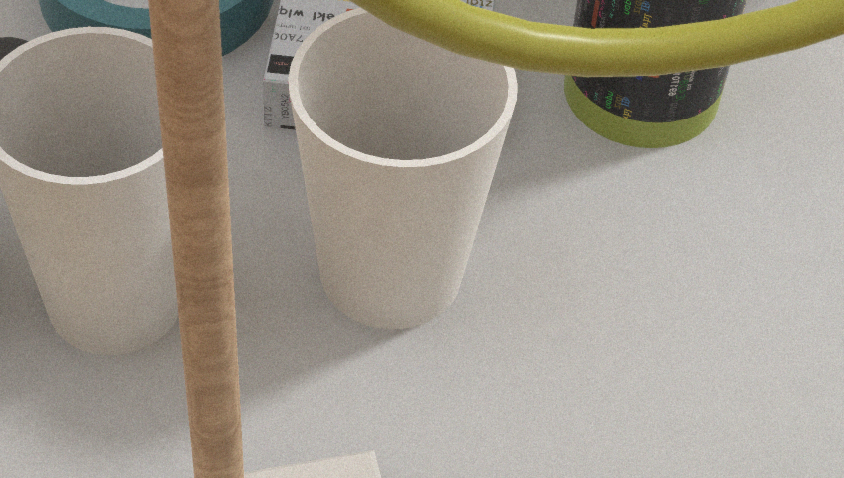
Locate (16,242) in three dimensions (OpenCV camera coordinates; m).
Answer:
(-0.151, 0.001, 0.637)

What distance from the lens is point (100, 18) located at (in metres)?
0.680

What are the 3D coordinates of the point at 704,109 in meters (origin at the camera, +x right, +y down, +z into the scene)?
(0.112, -0.051, 0.677)

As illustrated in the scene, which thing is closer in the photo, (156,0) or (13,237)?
(156,0)

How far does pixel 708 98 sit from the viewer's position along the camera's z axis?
0.673 metres

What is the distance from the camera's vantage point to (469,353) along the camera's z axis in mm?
616

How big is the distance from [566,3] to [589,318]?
16.8 centimetres

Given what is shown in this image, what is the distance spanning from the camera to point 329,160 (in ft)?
1.794

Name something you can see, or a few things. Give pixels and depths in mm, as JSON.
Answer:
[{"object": "cup", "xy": [92, 222], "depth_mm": 538}]

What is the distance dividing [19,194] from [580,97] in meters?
0.245

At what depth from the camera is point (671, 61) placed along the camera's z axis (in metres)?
0.393

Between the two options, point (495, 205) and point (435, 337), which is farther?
point (495, 205)

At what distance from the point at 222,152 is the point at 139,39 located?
0.191m

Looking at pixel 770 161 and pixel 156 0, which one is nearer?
pixel 156 0

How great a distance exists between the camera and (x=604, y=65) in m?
0.388

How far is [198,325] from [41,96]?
176 millimetres

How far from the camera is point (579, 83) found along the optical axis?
0.680 meters

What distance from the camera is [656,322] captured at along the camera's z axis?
629 millimetres
